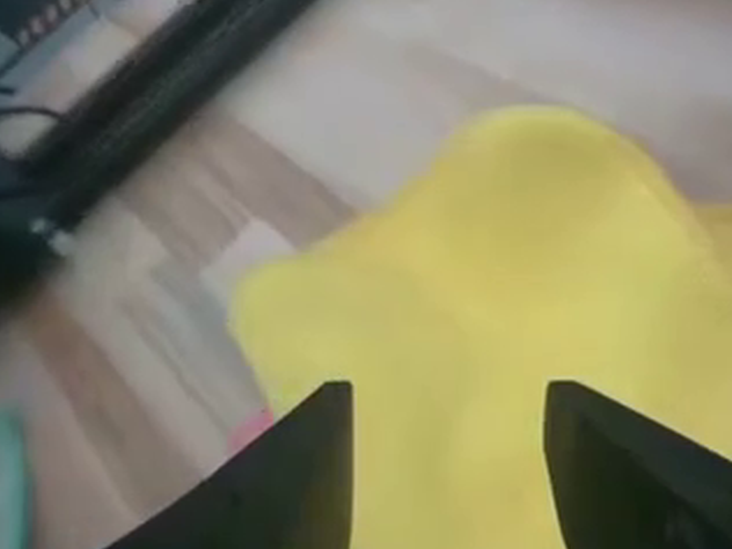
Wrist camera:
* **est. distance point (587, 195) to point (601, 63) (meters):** 0.185
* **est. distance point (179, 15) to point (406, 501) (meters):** 0.414
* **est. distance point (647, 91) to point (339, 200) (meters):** 0.151
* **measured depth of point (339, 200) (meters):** 0.374
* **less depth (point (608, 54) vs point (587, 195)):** point (587, 195)
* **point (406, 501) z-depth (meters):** 0.190
